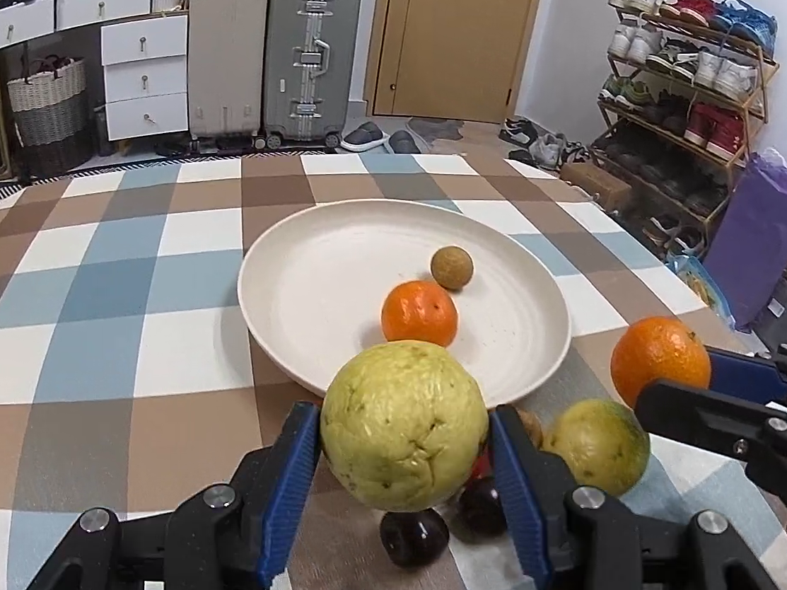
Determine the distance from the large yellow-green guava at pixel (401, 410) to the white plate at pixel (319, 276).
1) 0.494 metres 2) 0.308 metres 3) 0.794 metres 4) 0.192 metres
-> 4) 0.192 metres
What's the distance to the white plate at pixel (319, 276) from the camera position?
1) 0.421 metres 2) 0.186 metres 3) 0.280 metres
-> 3) 0.280 metres
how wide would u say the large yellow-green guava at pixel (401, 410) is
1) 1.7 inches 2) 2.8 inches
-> 1) 1.7 inches
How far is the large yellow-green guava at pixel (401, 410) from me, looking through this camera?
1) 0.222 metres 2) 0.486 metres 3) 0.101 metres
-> 3) 0.101 metres
